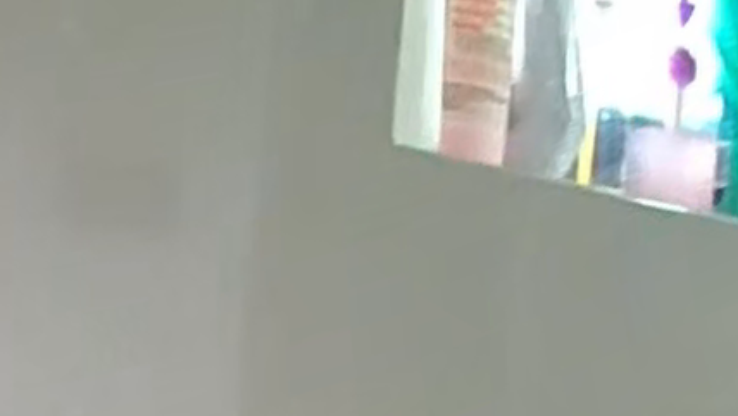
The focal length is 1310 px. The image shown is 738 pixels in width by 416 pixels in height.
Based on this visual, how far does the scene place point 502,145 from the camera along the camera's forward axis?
80.2 centimetres

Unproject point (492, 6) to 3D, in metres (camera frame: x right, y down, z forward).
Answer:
(0.072, -0.118, 0.764)

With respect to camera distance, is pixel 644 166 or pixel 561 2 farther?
pixel 644 166

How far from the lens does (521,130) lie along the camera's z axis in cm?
81.1

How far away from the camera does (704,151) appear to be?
3.015ft

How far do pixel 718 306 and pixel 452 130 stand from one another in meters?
0.409

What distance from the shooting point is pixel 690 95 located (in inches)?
36.68

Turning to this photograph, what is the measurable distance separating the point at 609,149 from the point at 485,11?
174 mm

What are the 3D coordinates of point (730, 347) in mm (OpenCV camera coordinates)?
(302, 117, 1090)

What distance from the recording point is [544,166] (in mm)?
815

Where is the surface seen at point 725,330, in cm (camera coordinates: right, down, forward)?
(29.0, 10.0, 106.5)

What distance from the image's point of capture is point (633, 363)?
0.793 m

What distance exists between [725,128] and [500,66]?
23.1 centimetres

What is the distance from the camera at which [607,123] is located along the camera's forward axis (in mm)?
896

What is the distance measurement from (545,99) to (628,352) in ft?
0.537

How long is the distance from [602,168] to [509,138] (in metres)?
0.108

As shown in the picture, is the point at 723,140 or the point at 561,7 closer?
the point at 561,7

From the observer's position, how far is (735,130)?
0.919 metres

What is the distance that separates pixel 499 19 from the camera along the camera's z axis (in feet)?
2.511

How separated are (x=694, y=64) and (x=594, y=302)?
23.8cm
